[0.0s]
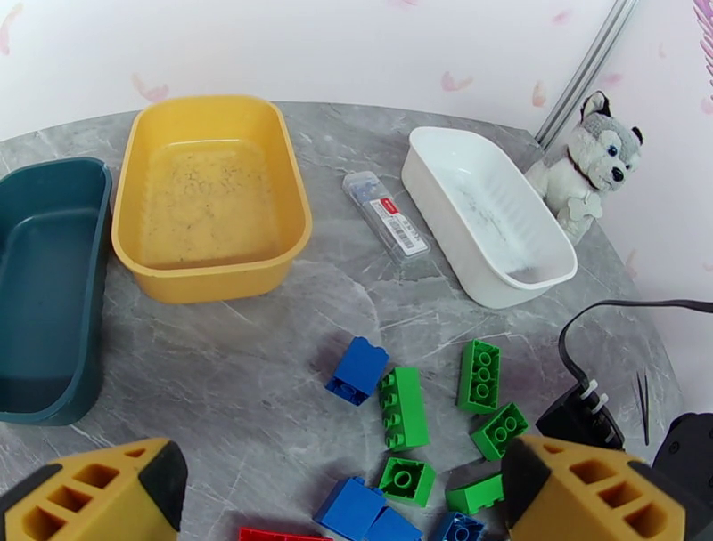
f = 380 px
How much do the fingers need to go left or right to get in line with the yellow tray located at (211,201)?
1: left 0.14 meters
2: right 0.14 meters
1
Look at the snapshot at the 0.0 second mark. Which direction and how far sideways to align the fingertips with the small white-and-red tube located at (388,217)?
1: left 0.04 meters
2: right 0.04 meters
2
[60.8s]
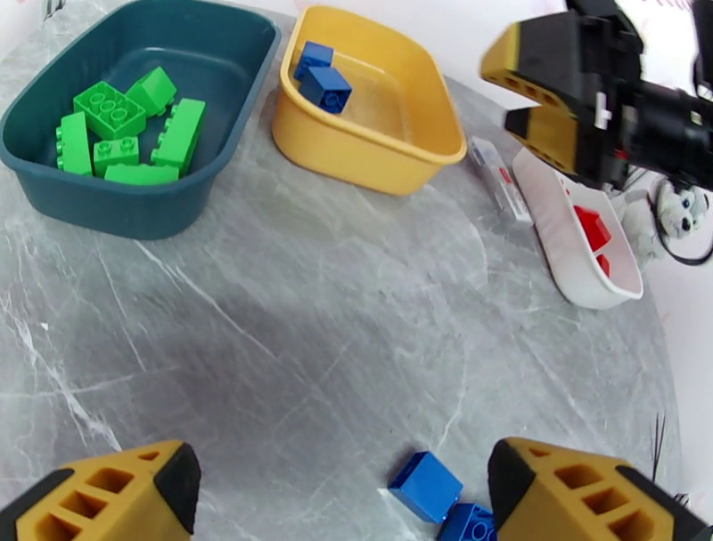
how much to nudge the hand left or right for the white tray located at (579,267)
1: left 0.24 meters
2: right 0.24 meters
2
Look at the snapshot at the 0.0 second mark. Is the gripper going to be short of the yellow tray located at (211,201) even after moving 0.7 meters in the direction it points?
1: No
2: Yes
1
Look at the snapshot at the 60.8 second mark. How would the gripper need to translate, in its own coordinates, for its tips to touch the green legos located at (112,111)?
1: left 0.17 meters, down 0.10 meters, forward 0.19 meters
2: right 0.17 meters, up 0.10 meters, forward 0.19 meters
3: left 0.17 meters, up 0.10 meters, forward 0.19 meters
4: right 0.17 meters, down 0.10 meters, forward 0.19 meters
3
